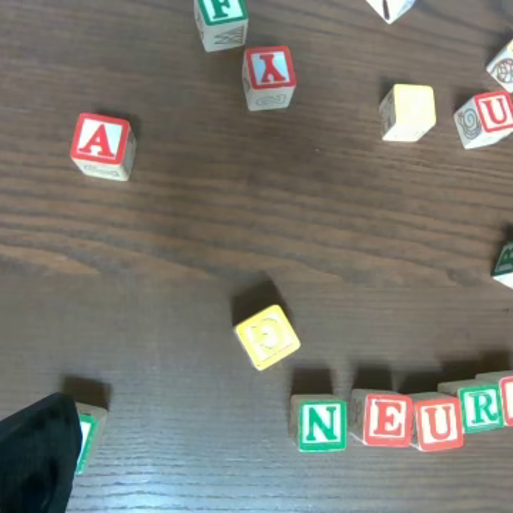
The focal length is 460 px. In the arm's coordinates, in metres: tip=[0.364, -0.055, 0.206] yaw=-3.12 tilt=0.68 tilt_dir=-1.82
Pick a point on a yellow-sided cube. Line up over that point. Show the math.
Yellow-sided cube: at (265, 334)
Where the gripper would land: (227, 371)
Offset right in the picture ≈ 0.019 m
Offset up in the picture ≈ 0.023 m
Picture right, in the arm's axes = (cos(yaw), sin(yaw)) = (cos(-3.12), sin(-3.12)) = (-1.000, -0.022)
Picture up, in the arm's axes = (-sin(yaw), cos(yaw)) = (0.022, -1.000)
Move = offset right × picture right + offset up × picture up = 0.019 × (-1.000, -0.022) + 0.023 × (0.022, -1.000) = (-0.018, -0.023) m
Target = tip + move = (0.364, -0.055) + (-0.018, -0.023) = (0.346, -0.078) m
Distance to move = √((-0.018)² + (-0.023)²) = 0.029 m
Lined up already (within 0.02 m)? 0.029 ≥ 0.02, so no
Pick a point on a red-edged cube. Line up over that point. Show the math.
Red-edged cube: at (270, 73)
Where the gripper would land: (227, 371)
Offset right in the picture ≈ 0.016 m
Offset up in the picture ≈ 0.194 m
Picture right, in the arm's axes = (cos(yaw), sin(yaw)) = (cos(-3.12), sin(-3.12)) = (-1.000, -0.022)
Picture up, in the arm's axes = (-sin(yaw), cos(yaw)) = (0.022, -1.000)
Move = offset right × picture right + offset up × picture up = 0.016 × (-1.000, -0.022) + 0.194 × (0.022, -1.000) = (-0.012, -0.194) m
Target = tip + move = (0.364, -0.055) + (-0.012, -0.194) = (0.352, -0.249) m
Distance to move = √((-0.012)² + (-0.194)²) = 0.194 m
Lined up already (within 0.02 m)? 0.194 ≥ 0.02, so no
